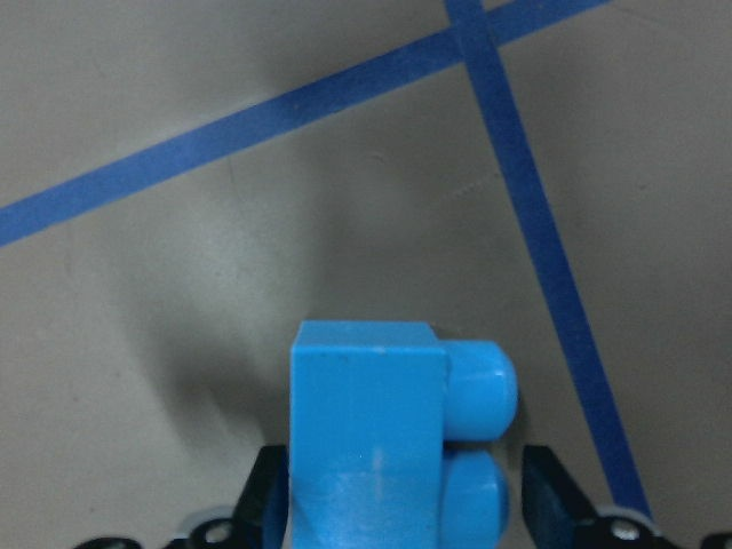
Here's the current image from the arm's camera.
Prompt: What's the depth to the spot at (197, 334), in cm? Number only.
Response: 15.7

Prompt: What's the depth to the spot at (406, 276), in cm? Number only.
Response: 15.7

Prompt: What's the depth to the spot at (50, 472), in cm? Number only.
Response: 16.1

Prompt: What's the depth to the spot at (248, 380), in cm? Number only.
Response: 16.0

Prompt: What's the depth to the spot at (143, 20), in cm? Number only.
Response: 14.5

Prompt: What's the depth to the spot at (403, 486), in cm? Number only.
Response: 13.3

